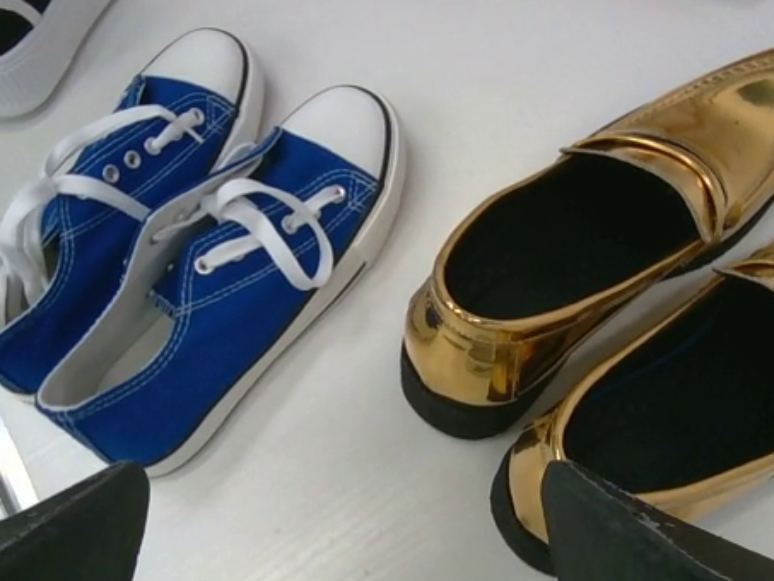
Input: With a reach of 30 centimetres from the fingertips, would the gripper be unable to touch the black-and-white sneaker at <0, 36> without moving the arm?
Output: Yep.
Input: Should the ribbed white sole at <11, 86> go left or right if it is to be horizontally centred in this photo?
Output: Right.
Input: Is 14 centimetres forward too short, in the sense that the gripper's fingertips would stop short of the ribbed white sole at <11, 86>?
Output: Yep.
